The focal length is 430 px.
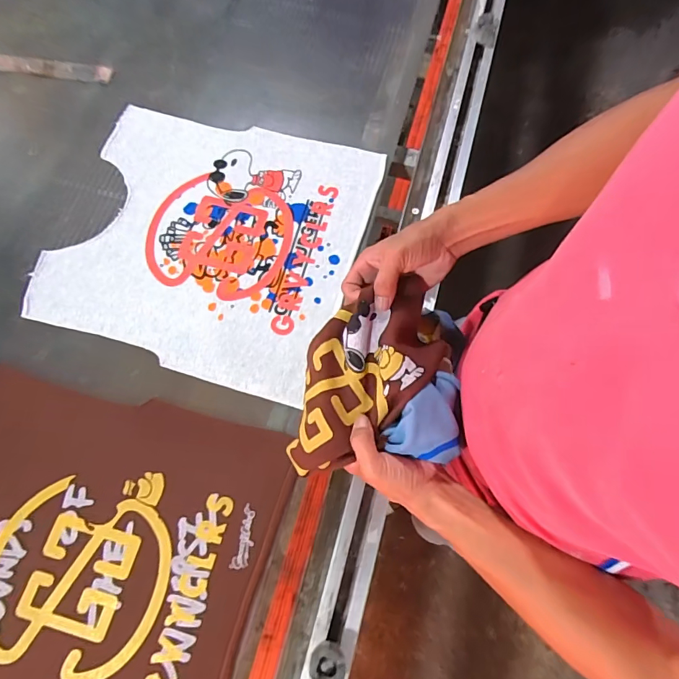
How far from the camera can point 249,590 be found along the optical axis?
52.0 cm

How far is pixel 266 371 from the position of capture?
603mm

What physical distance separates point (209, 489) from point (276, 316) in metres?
0.250

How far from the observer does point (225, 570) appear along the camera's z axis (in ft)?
1.706

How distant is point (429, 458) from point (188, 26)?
35.41 inches

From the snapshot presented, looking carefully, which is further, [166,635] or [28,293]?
[28,293]

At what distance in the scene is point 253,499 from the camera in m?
0.549

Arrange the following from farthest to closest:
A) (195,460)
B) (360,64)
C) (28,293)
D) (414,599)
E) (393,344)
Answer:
(414,599)
(360,64)
(28,293)
(195,460)
(393,344)

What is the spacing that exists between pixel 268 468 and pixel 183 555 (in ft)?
0.462

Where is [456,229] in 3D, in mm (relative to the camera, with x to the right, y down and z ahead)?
(129, -121, 469)

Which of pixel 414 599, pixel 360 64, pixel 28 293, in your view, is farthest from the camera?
pixel 414 599

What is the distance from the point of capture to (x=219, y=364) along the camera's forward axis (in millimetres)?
603

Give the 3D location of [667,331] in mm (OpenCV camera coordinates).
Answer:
(158, -4, 206)

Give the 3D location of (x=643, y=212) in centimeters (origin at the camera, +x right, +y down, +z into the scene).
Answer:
(15.7, -6.5, 22.0)

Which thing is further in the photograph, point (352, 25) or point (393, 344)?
point (352, 25)

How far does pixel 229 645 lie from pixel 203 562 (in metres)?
0.097

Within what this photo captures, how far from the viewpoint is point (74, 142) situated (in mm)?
718

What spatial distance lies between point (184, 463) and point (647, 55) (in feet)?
7.113

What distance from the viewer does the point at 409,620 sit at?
1.148 meters

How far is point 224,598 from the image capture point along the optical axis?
513 mm

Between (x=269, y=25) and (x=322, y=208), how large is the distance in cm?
41.5

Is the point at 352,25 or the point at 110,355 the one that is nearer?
the point at 110,355

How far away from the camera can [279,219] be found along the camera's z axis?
0.675 meters
